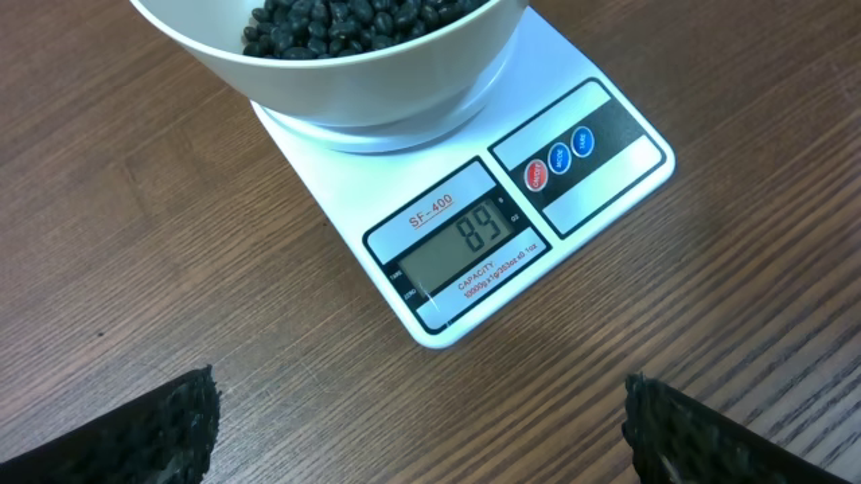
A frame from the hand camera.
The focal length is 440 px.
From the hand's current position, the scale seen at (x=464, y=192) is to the right.
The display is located 11.1 centimetres from the end effector's fingertips.
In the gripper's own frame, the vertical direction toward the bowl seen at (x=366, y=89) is up.
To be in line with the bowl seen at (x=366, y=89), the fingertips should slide 2.1 centimetres to the left.
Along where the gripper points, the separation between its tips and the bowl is 8.2 centimetres.
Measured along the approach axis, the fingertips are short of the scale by 12.1 centimetres.
